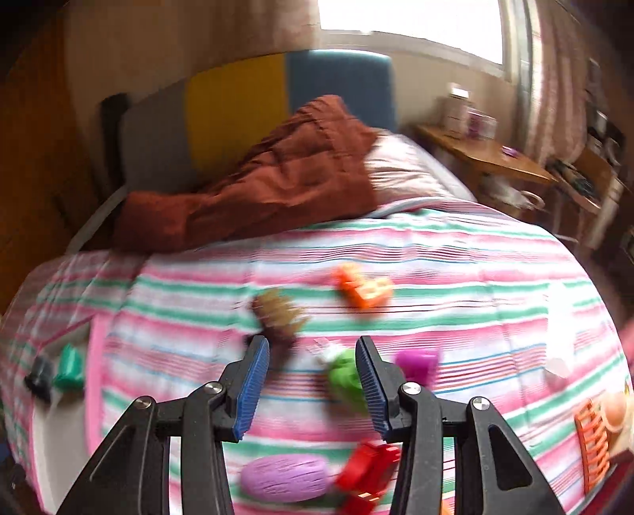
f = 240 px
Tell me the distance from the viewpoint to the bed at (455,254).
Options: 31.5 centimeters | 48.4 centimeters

31.5 centimeters

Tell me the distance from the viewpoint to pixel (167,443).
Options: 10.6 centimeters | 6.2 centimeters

6.2 centimeters

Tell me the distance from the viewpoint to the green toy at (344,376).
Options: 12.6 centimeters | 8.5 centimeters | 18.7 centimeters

18.7 centimeters

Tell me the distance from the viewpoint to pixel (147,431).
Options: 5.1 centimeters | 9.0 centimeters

5.1 centimeters

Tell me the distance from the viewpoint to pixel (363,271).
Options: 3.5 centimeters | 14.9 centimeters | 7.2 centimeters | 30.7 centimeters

30.7 centimeters

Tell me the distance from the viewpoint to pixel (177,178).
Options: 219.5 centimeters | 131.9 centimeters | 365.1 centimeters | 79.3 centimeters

79.3 centimeters

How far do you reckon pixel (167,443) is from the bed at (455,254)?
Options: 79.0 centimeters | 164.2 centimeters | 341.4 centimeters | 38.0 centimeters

38.0 centimeters

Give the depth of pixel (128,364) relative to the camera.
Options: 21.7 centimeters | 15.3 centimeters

21.7 centimeters

